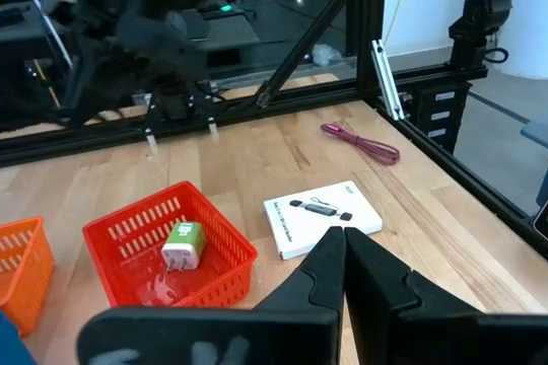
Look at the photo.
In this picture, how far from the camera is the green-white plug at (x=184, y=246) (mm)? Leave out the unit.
323

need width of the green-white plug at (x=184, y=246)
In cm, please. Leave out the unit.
3.8

